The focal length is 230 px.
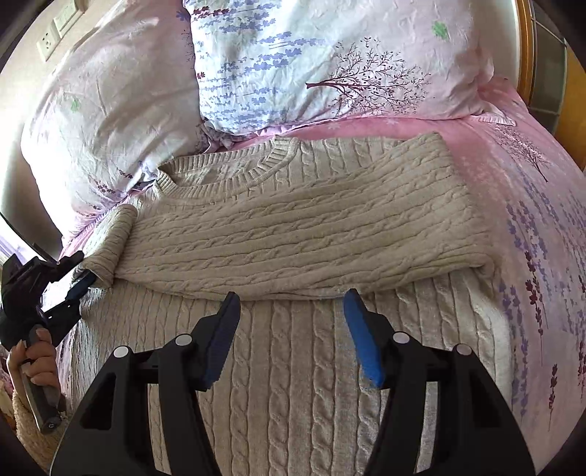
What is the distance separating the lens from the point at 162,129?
239 millimetres

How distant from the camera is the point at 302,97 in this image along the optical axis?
214 mm

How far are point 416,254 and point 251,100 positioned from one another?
0.756ft

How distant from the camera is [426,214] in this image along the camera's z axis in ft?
0.44

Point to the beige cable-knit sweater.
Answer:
(293,234)

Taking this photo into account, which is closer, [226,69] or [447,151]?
[447,151]

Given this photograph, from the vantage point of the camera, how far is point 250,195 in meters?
0.22

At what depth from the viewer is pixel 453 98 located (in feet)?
0.58

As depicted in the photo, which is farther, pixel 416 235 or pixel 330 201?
pixel 330 201

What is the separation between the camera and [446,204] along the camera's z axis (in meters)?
0.13

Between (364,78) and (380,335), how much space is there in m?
0.24

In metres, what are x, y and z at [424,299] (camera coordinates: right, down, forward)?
(0.081, 0.038, 0.118)

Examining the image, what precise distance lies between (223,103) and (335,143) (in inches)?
5.55

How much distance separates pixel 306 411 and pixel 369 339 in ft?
0.22

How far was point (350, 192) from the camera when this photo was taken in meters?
0.18

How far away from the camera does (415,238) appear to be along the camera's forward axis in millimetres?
126

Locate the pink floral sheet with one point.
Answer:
(530, 204)

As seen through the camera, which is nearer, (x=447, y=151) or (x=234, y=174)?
(x=447, y=151)

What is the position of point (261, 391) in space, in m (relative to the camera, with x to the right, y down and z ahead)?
(-0.019, 0.093, 0.114)
